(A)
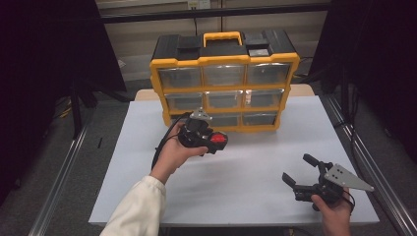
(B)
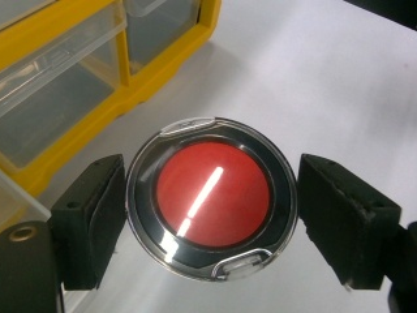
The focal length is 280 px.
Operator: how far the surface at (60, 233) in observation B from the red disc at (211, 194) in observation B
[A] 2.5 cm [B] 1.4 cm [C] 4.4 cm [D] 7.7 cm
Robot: C
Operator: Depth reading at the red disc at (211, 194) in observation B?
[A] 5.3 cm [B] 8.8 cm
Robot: B
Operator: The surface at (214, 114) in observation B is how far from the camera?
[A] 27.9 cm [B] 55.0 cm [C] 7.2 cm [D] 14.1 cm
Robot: A
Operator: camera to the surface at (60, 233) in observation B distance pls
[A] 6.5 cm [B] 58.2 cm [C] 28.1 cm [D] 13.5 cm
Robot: A
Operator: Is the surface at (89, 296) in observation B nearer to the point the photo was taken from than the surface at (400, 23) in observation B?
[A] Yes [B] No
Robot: A
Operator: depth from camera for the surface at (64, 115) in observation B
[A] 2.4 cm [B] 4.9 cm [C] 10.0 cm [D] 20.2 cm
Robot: D
